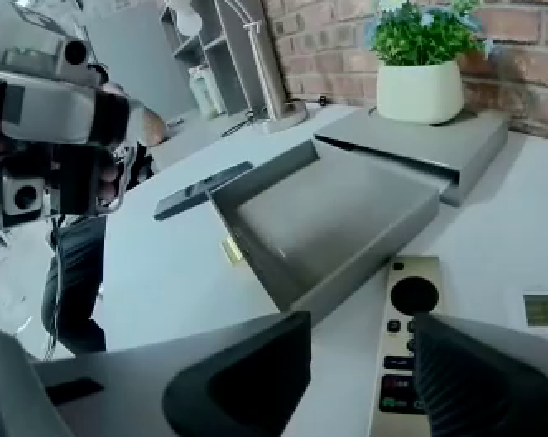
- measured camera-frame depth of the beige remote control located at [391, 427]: 10.7 cm
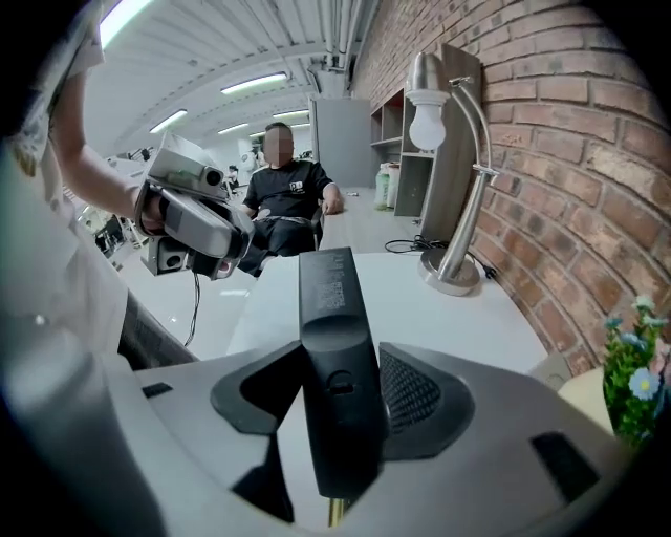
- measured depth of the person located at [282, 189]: 90.9 cm
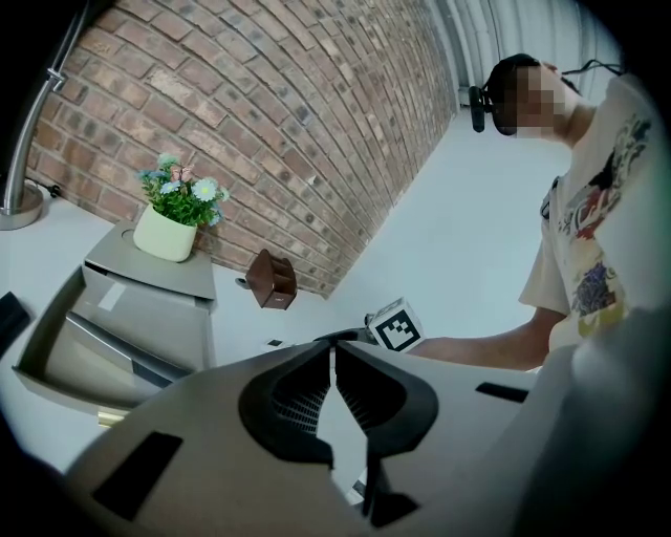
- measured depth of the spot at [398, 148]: 65.8 cm
